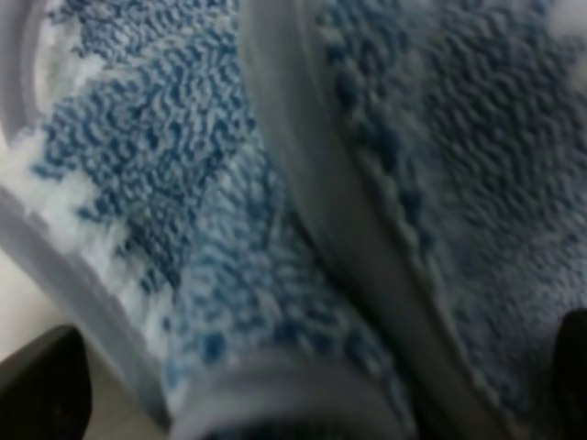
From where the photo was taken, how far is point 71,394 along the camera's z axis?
0.322ft
